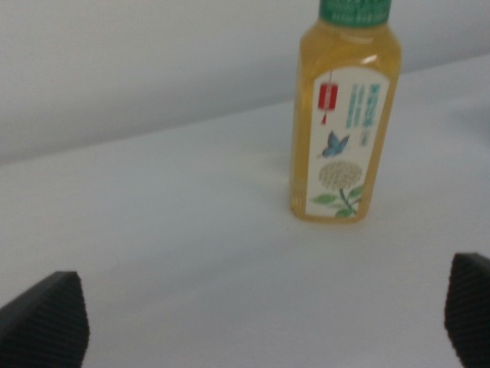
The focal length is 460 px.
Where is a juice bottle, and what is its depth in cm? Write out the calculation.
Location: (344, 122)
Edge pixels: (295, 106), (389, 114)
Apparent size = √((389 - 295)² + (114 - 106)²) = 94 px
Real size ≈ 5.8 cm
Depth = focal length × real size / apparent size = 460 × 5.8 / 94 = 28.4 cm
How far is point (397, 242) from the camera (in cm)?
34.1
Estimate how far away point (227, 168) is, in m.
0.408
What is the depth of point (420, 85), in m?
0.526
